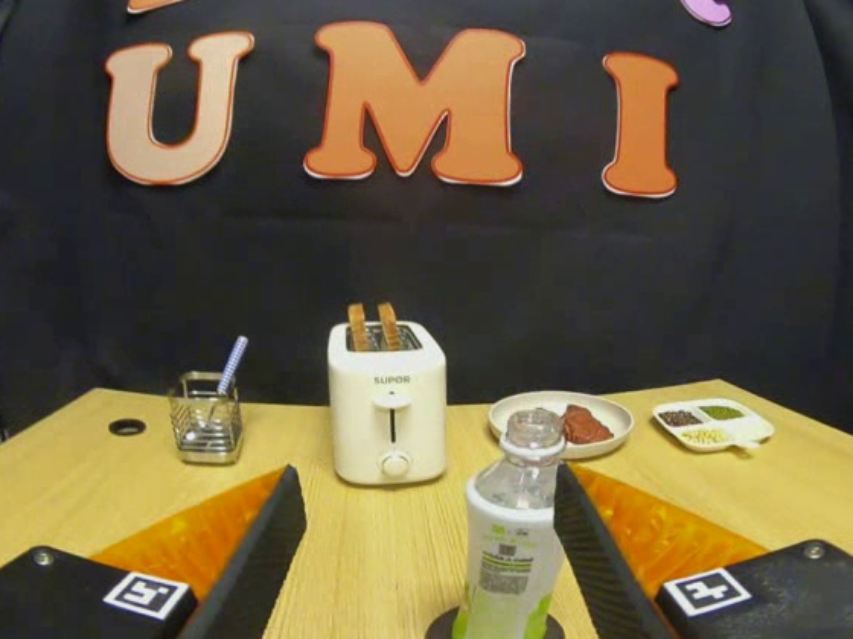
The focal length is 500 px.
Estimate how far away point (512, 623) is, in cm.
18.4
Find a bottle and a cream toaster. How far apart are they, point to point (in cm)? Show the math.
Bottle: pixel (517, 556), depth ≈ 17.3 cm
Cream toaster: pixel (381, 353), depth ≈ 47.1 cm
Offset in the image plane ≈ 9.5 cm
Depth offset = 47.1 - 17.3 = 29.8 cm
Distance = √(offset in the image plane² + depth offset²) = √(9.5² + 29.8²) = 31.3 cm
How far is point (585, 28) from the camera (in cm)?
78.9
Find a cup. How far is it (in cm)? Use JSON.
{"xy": [206, 411], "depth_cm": 48.0}
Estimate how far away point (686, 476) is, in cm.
41.3
